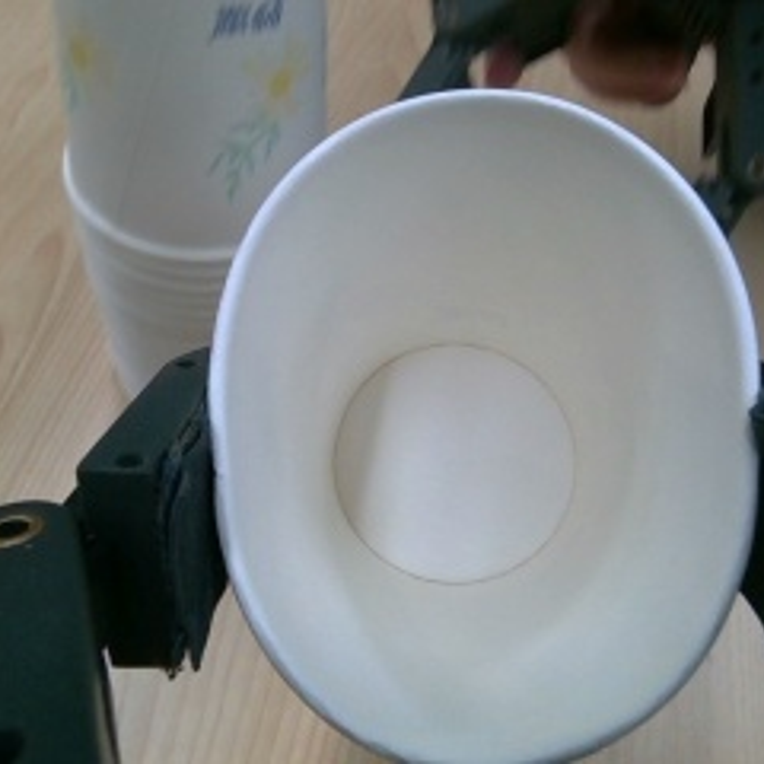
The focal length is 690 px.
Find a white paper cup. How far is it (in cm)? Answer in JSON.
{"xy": [482, 431], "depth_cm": 14.8}
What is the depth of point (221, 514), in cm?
8.3
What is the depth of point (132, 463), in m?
0.074
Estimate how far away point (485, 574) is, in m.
0.139
